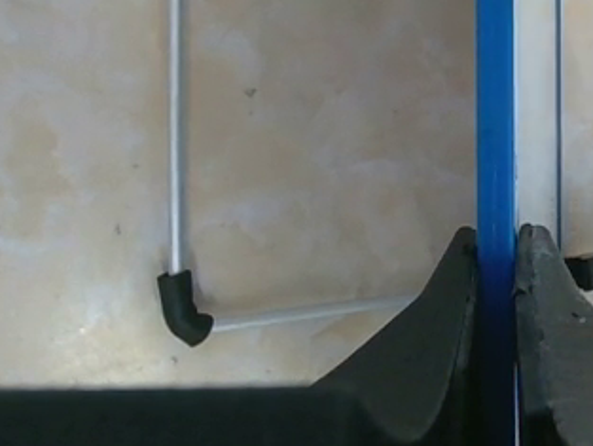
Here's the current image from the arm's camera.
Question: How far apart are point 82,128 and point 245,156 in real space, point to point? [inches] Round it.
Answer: I get 2 inches.

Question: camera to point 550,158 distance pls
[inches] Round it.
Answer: I'd estimate 13 inches.

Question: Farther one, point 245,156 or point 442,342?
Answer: Point 245,156 is the farther one.

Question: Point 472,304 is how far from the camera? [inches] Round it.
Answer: About 4 inches.

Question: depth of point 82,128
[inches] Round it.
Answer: 11 inches.

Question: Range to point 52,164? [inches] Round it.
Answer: 11 inches from the camera.

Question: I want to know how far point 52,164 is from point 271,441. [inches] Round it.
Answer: Roughly 10 inches in a straight line.

